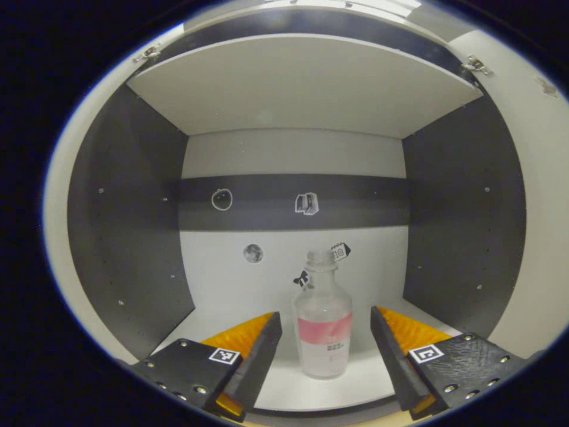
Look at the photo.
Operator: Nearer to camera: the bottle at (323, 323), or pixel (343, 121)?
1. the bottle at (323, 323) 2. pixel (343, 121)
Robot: 1.
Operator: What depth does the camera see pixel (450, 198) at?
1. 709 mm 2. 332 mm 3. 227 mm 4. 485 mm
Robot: 3.
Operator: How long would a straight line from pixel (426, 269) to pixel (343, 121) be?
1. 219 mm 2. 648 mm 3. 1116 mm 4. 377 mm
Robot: 4.
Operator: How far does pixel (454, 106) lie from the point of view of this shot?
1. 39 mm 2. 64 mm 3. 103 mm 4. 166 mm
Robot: 4.
